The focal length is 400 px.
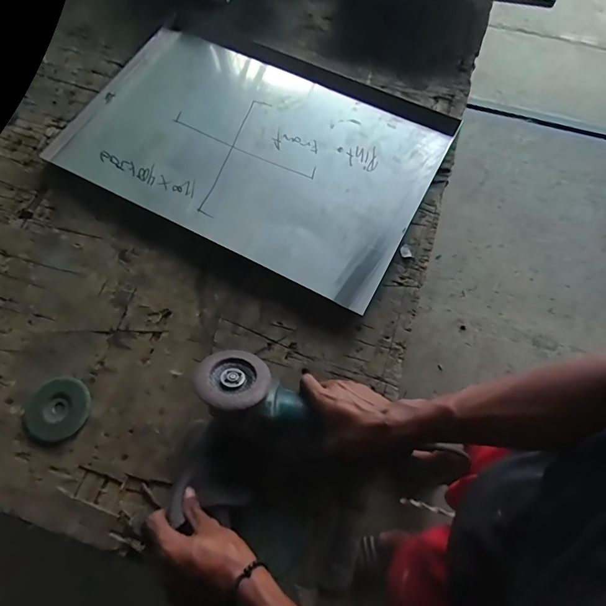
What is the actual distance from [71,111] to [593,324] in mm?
1695

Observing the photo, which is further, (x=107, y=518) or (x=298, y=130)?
(x=298, y=130)

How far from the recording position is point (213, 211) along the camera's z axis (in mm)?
679

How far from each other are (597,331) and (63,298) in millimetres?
1648

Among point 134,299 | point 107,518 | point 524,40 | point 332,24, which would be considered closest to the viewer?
point 107,518

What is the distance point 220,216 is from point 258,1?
0.532m

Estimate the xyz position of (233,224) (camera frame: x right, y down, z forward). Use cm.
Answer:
(-11.6, -13.2, 66.9)

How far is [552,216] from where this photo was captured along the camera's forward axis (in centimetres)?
155.7

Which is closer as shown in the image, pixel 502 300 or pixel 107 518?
pixel 107 518

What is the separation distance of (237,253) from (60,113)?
0.470 m

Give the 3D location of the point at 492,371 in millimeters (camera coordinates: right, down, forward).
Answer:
(657, 238, 1385)

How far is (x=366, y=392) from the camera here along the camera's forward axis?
0.502 meters

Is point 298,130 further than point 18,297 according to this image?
Yes

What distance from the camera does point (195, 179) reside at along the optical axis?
2.315 feet

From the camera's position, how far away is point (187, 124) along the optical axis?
2.458ft

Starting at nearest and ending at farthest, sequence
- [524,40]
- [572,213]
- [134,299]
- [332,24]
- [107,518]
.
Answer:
1. [107,518]
2. [134,299]
3. [332,24]
4. [572,213]
5. [524,40]

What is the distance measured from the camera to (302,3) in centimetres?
86.9

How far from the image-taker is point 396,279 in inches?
25.05

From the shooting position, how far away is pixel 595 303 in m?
1.471

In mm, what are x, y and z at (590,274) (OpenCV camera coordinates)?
(1071, -105, 1490)

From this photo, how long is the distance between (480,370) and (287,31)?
1.174 m

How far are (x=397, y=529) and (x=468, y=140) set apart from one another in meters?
1.514

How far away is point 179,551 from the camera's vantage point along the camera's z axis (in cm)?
40.3
